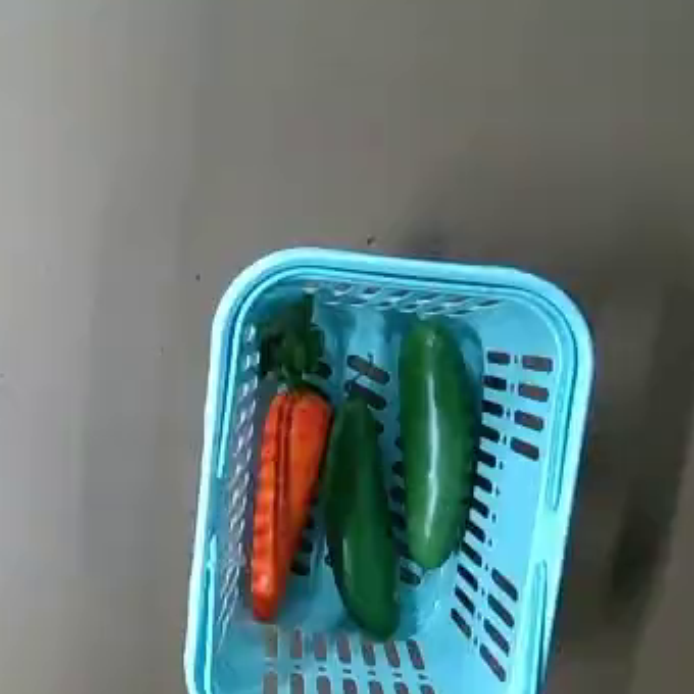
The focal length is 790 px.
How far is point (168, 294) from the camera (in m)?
0.549
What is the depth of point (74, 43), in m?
0.522
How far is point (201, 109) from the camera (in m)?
0.530
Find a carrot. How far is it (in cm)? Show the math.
Location: (286, 497)
Opposite edges: (259, 459), (320, 461)
Size in pixels = sqrt((320 - 259)^2 + (461 - 459)^2) = 61 px
Real size: about 4.1 cm
Distance from the camera = focal length * real size / size in pixels = 790 * 4.1 / 61 = 53.1 cm
